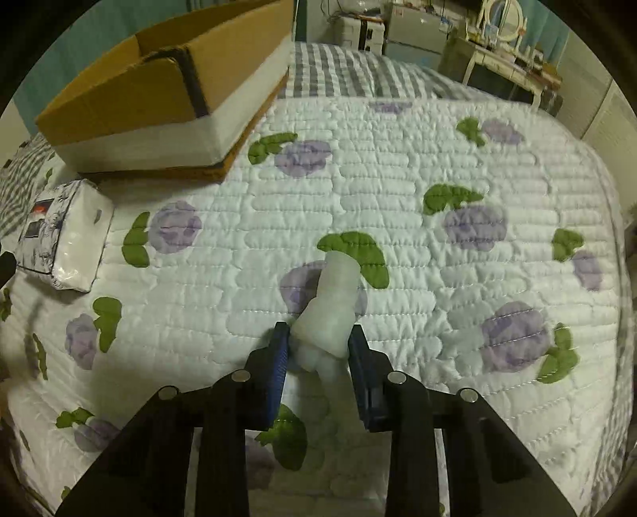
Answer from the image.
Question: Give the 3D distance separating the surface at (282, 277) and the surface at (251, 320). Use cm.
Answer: 3.0

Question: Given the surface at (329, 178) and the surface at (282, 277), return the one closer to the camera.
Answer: surface at (282, 277)

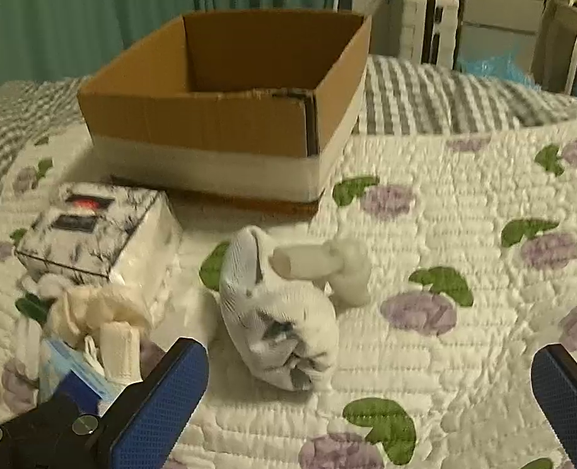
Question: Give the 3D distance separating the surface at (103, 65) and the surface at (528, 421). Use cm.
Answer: 163.2

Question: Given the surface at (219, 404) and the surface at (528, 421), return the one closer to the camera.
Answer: surface at (528, 421)

